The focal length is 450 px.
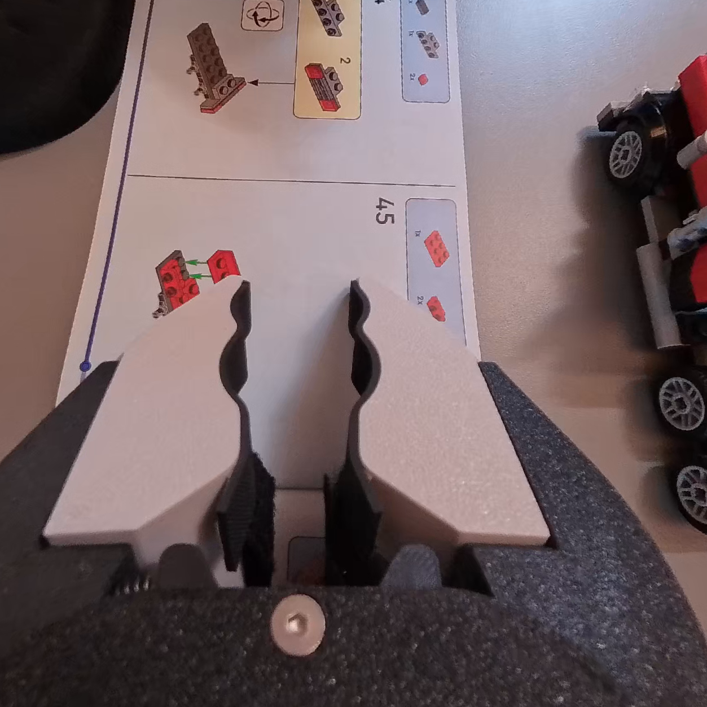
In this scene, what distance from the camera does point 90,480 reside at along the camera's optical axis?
0.223 ft

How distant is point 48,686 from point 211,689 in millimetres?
16

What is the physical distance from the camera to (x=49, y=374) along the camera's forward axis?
0.133m

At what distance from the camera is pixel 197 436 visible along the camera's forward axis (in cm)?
7.7

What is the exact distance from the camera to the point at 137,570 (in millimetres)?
64

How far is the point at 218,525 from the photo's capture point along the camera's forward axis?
73 mm

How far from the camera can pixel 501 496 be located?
2.91 inches

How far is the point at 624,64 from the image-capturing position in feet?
0.572

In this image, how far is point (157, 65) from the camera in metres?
0.155

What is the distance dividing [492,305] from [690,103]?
0.080 m

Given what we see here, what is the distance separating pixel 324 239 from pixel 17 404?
4.28 inches

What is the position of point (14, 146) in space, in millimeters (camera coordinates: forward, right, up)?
(142, -120, 73)

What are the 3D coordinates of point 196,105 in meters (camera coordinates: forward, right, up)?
(0.154, -0.058, 0.092)

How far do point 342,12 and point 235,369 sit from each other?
154mm

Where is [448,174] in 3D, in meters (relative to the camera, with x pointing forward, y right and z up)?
(0.159, 0.033, 0.064)

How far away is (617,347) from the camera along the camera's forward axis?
154 millimetres
